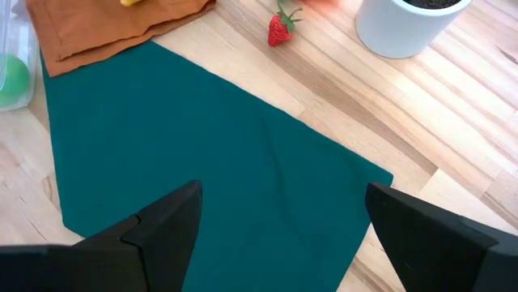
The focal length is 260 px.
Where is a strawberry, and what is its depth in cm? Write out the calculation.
Position in the image: (281, 23)
Opposite edges: (270, 20), (293, 30)
Span in the image = √((293 − 270)² + (30 − 20)²) = 25 px
Real span ≈ 2.8 cm
Distance = focal length × real span / span in the image = 260 × 2.8 / 25 = 29.1 cm
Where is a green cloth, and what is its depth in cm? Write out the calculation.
Position in the image: (157, 126)
Opposite edges: (47, 100), (349, 263)
Span in the image = √((349 − 47)² + (263 − 100)²) = 343 px
Real span ≈ 39.4 cm
Distance = focal length × real span / span in the image = 260 × 39.4 / 343 = 29.9 cm
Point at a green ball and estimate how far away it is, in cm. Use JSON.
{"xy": [17, 82], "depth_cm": 29.9}
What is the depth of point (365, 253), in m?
0.268
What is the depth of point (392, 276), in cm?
26.3
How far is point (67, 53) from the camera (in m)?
0.323
